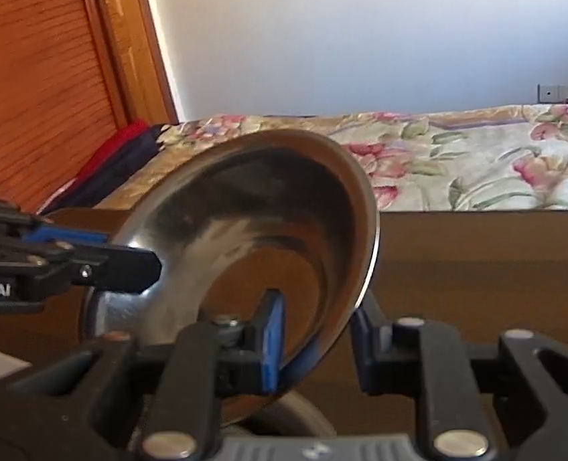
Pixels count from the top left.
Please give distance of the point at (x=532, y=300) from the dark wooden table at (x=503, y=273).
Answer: around 1.5 inches
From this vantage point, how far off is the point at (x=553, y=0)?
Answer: around 62.6 inches
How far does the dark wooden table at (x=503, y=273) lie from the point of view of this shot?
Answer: around 13.9 inches
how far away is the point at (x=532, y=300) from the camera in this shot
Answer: around 12.7 inches
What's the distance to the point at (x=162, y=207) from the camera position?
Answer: around 8.3 inches
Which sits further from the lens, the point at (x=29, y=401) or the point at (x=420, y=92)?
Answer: the point at (x=420, y=92)
